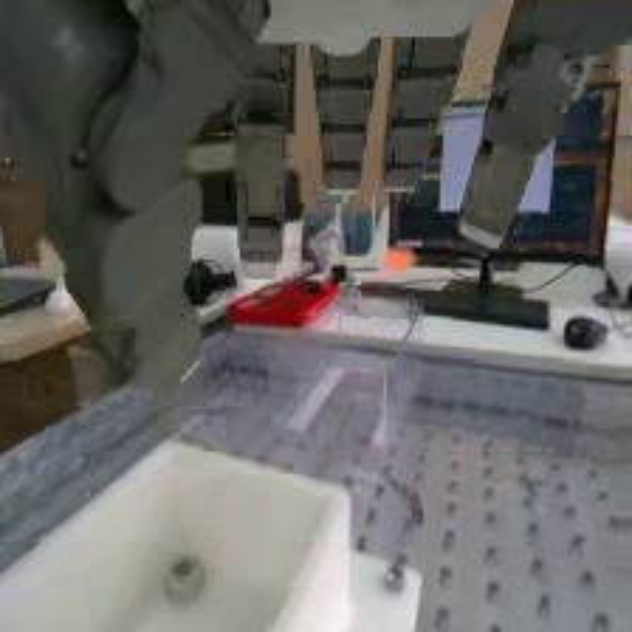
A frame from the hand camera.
Which is the far one, the white container at (277, 529) or point (452, 424)? Point (452, 424).
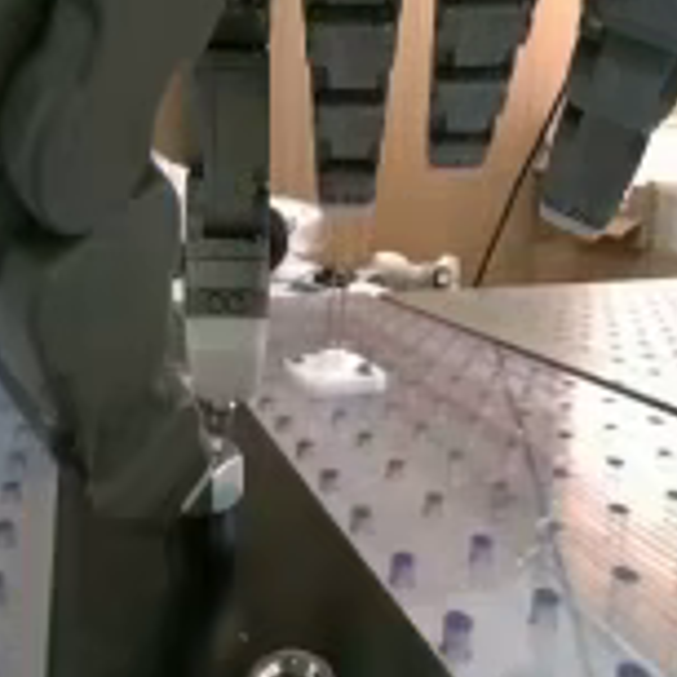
Which is the far one, point (418, 360) or point (577, 426)? Point (418, 360).
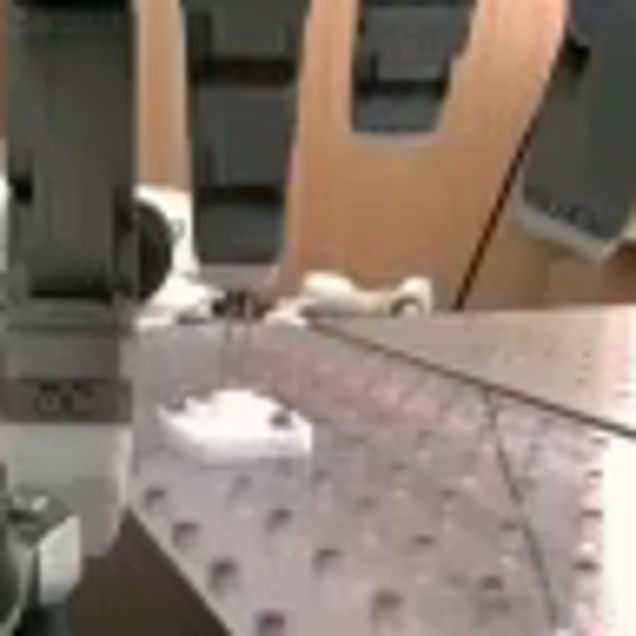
Which is the far one, point (195, 539) or the larger nut at (49, 539)? Point (195, 539).
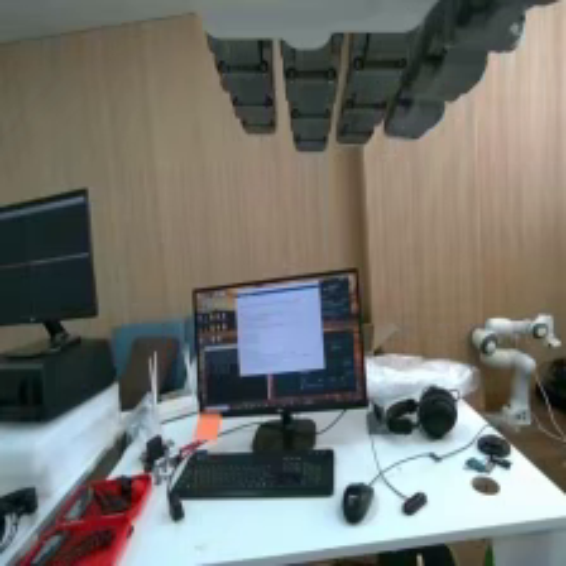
Which is the far one, point (56, 238) or the keyboard at (253, 473)? Point (56, 238).
